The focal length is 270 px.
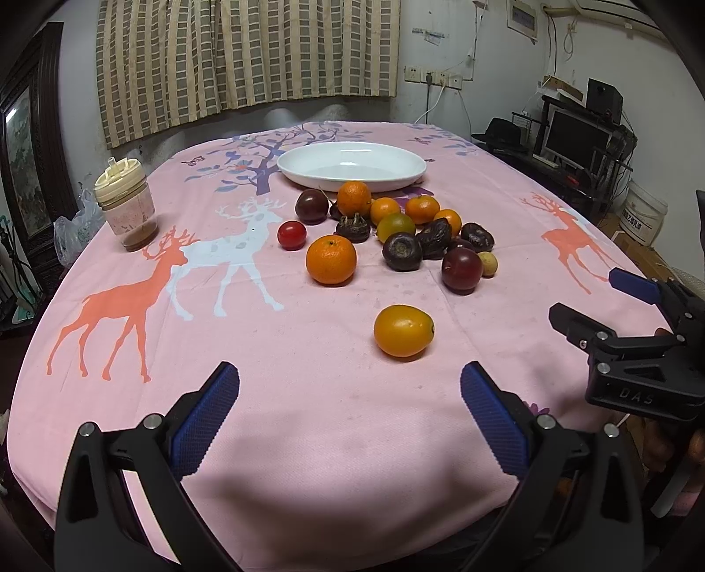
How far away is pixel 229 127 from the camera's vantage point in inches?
39.75

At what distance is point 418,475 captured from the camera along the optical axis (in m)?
0.12

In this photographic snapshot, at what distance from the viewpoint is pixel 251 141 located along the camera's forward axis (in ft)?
2.12

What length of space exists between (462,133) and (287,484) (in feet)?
5.38

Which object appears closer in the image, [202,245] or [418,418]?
[418,418]

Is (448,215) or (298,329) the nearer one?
(298,329)

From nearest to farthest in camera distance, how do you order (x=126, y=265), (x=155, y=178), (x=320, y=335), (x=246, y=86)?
(x=320, y=335) → (x=126, y=265) → (x=155, y=178) → (x=246, y=86)

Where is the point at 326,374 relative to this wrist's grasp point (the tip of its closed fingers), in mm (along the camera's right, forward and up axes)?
(-15, 46, -22)

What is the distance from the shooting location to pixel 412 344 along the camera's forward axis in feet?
0.56

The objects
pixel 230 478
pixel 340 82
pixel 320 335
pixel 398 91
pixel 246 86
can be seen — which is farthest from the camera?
pixel 398 91

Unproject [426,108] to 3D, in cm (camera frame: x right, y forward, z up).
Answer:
(40.4, 114.0, 94.1)

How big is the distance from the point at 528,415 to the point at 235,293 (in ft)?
0.77

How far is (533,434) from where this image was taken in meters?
0.06

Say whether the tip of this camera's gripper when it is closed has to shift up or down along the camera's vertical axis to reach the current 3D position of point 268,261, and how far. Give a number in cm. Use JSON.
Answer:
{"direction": "up", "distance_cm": 6.4}

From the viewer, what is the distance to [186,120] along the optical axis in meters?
0.81

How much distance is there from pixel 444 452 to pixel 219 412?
4.87 inches

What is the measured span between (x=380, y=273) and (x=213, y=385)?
7.51 inches

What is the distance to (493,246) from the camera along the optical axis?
0.29 m

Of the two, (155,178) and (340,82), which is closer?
(155,178)

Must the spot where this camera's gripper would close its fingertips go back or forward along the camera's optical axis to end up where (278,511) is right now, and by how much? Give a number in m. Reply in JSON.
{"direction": "back", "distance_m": 0.024}

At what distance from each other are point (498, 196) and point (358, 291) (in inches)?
13.18

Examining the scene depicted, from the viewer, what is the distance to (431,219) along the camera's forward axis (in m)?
0.30

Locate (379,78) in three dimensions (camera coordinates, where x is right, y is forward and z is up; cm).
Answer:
(13.2, 91.8, 92.6)

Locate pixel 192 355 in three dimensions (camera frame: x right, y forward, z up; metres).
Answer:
(-0.123, 0.183, -0.052)

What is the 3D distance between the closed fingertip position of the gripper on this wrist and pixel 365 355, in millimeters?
59

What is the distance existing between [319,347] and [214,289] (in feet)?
0.41

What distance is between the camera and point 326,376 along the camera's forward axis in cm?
17.5
